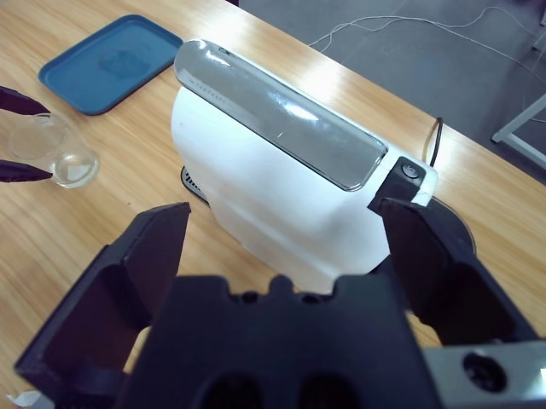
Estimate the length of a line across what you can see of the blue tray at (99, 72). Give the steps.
Physical size ≈ 23.6 cm
Edge pixels: (61, 97), (164, 29)
Apparent size = √((164 - 61)² + (97 - 29)²) = 123 px
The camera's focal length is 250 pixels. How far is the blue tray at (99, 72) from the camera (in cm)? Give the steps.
Distance from the camera = focal length × physical size / apparent size = 250 × 23.6 / 123 = 48.0 cm
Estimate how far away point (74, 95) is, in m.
0.43
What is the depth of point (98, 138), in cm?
40.9
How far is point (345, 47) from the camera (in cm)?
163.8
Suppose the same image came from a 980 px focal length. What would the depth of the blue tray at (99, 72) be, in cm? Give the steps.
Distance from the camera = focal length × physical size / apparent size = 980 × 23.6 / 123 = 188.0 cm
